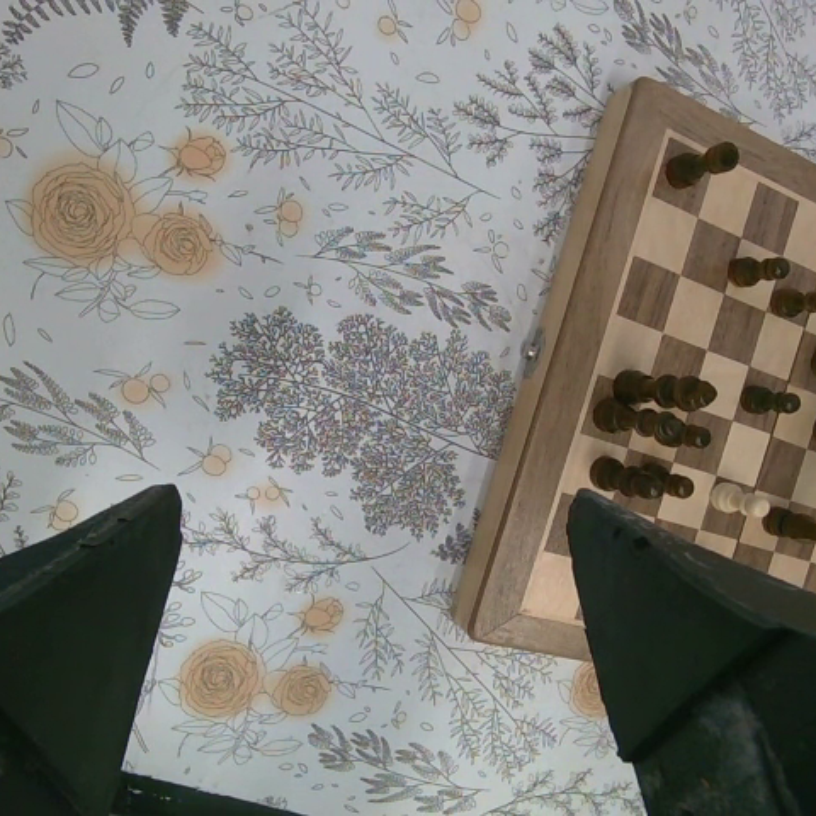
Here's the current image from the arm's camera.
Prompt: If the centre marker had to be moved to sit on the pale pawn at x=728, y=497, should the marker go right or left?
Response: right

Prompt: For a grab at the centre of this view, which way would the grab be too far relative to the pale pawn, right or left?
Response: left

